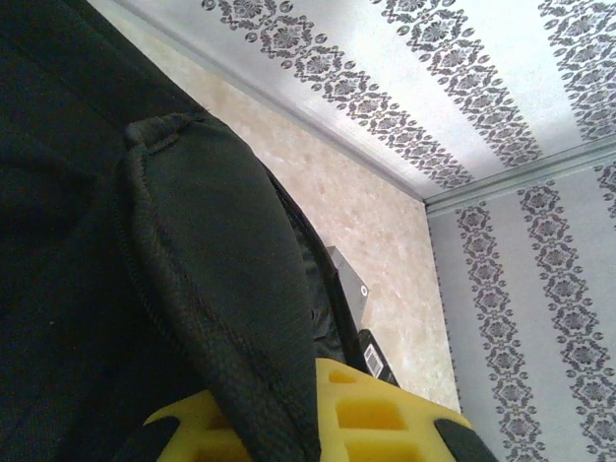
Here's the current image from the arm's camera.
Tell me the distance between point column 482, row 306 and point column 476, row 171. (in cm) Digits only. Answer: 28.0
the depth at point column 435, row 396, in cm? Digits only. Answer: 64.6
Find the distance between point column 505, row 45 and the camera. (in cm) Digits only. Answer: 48.9
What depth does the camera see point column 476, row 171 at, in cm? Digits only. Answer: 80.4
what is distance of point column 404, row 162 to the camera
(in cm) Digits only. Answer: 74.7
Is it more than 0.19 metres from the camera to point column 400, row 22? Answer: Yes
